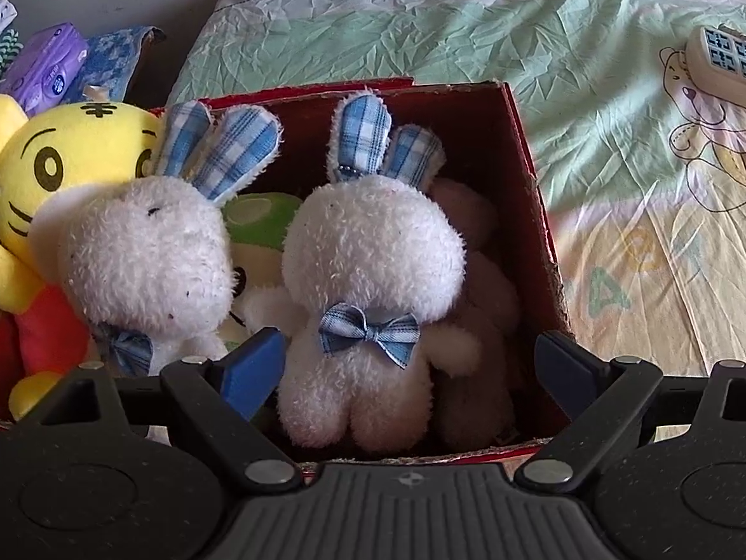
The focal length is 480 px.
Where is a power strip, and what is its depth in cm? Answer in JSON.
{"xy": [729, 68], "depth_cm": 42.1}
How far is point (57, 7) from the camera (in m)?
0.564
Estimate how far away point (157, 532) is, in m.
0.041
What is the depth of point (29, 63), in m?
0.429
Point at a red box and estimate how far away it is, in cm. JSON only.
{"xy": [474, 119], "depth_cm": 27.3}
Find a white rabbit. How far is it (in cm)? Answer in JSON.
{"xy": [372, 257], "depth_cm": 18.1}
